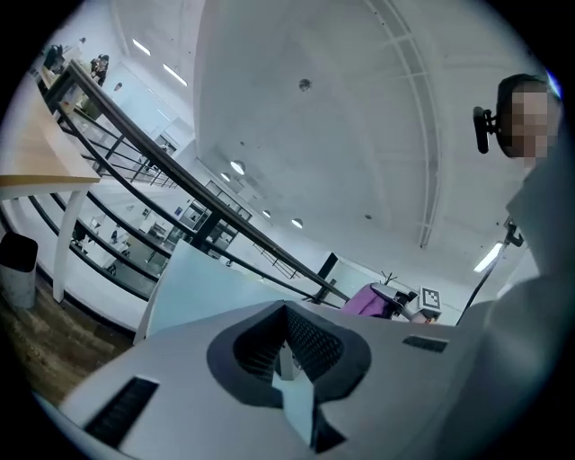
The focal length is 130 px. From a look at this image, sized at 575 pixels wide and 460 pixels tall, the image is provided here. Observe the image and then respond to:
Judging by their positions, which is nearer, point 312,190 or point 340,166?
point 340,166

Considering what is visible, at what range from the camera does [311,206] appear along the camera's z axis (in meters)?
4.81

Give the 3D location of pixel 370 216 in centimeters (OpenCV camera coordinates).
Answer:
(241.9, -38.7, 361.7)

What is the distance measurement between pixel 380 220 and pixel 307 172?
8.397 ft

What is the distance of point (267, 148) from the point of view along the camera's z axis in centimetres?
365.6

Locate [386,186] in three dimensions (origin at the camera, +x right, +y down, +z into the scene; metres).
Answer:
(2.299, -1.001, 2.681)

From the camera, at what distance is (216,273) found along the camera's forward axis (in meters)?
0.52

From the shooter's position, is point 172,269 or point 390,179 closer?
point 172,269

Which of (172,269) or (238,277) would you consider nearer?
(172,269)

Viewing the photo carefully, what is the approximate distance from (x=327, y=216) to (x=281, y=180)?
2055mm

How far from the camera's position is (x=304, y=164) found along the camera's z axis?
11.716 feet

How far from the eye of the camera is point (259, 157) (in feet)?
13.48

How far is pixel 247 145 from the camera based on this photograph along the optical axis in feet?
12.62

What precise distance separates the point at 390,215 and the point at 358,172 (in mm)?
1516

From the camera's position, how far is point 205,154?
495.7cm

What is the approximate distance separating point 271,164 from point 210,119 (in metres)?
2.26

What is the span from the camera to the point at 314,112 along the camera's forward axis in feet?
7.34
